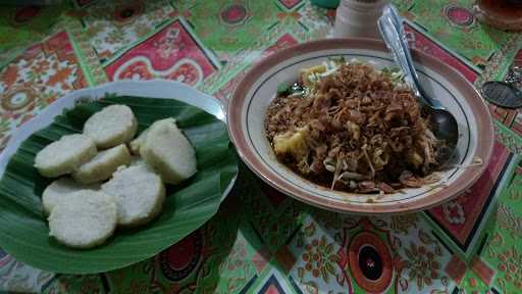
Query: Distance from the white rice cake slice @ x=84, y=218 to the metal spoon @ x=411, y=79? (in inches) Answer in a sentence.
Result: The distance of the metal spoon @ x=411, y=79 from the white rice cake slice @ x=84, y=218 is about 11.8 inches.
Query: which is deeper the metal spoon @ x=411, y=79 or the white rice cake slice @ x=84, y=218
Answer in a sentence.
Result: Looking at the metal spoon @ x=411, y=79 and the white rice cake slice @ x=84, y=218, the one further back is the metal spoon.
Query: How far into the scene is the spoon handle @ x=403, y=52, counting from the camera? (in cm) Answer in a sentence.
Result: Seen from the camera, the spoon handle @ x=403, y=52 lies at a depth of 48.8 centimeters.
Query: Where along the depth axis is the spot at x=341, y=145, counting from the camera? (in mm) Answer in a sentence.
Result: In this image, the depth of the spot at x=341, y=145 is roughly 440 millimeters.
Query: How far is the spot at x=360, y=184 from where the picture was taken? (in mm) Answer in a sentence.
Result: The spot at x=360, y=184 sits 425 millimeters from the camera.
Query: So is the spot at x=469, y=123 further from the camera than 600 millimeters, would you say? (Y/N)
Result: N
